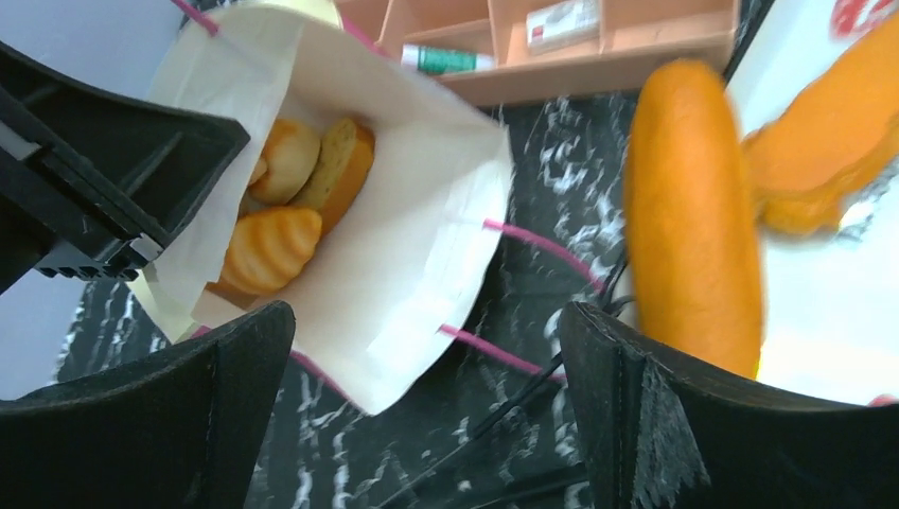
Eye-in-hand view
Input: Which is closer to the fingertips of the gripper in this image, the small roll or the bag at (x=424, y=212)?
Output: bag
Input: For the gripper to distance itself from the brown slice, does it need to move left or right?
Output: right
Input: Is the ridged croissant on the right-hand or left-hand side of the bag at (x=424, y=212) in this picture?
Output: left
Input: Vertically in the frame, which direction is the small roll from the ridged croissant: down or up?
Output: up
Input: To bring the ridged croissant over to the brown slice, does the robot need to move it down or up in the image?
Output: up
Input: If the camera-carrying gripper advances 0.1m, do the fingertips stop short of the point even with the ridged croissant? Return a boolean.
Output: true
